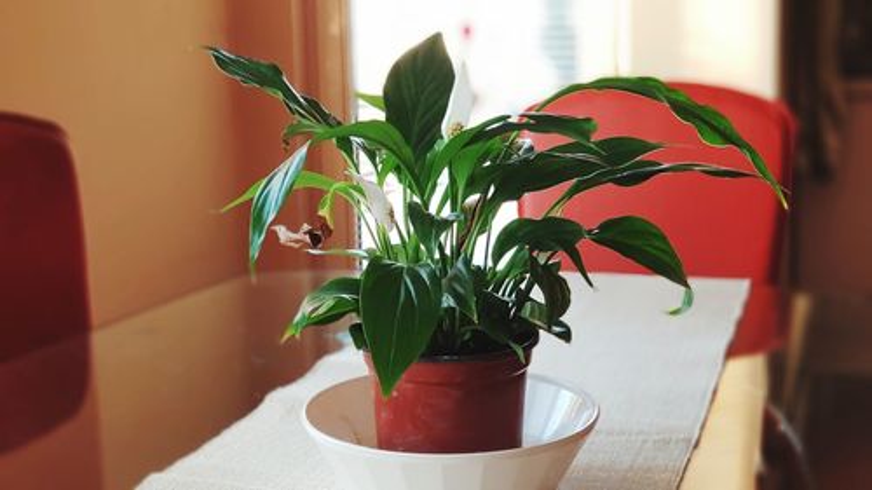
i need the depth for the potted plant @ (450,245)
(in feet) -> roughly 4.1 ft
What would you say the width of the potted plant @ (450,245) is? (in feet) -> roughly 1.2 ft
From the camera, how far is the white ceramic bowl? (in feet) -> roughly 4.1 ft
